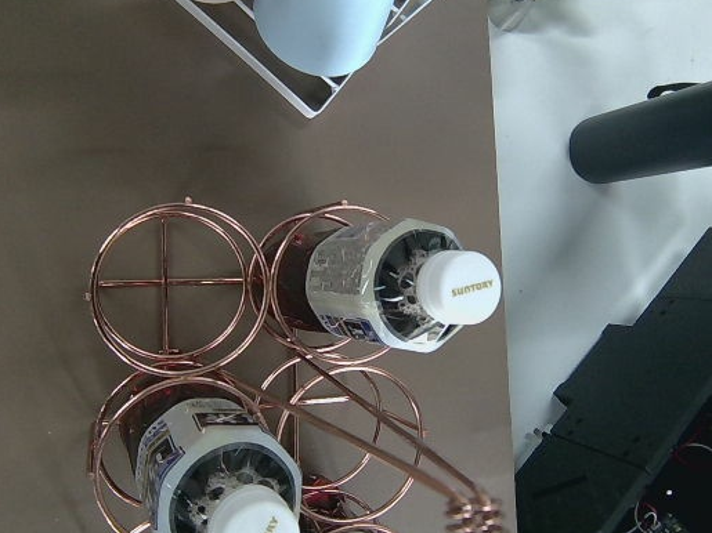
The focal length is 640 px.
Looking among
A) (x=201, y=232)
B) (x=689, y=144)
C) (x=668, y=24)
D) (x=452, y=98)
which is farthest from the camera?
(x=668, y=24)

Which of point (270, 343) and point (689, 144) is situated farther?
point (689, 144)

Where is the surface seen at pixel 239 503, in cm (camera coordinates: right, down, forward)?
(-4.2, 8.5, 23.1)

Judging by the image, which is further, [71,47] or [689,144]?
[689,144]

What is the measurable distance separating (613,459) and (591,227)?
0.811 ft

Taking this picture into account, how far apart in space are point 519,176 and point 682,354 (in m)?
0.221

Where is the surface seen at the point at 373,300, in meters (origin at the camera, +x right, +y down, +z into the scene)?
(0.008, 0.015, 0.284)

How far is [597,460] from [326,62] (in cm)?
39.4

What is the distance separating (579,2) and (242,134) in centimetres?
42.5

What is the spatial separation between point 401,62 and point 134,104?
0.647 ft

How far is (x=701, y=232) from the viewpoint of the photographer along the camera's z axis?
0.724m

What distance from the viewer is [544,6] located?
65.1cm

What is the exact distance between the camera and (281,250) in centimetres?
33.6

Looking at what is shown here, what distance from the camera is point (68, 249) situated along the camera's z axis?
0.402 meters

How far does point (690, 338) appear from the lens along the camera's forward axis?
0.582m

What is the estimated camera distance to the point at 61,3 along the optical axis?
40.0cm

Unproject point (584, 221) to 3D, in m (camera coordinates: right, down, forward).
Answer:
(0.236, -0.047, 0.668)

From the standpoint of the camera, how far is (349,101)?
1.541 ft

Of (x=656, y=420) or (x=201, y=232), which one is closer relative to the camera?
(x=201, y=232)

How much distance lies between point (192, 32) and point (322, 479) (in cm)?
32.2

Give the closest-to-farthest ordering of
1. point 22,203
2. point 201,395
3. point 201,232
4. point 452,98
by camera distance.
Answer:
point 201,395 < point 22,203 < point 201,232 < point 452,98

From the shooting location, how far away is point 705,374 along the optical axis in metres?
0.532

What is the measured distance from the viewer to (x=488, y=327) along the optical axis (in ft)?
1.674
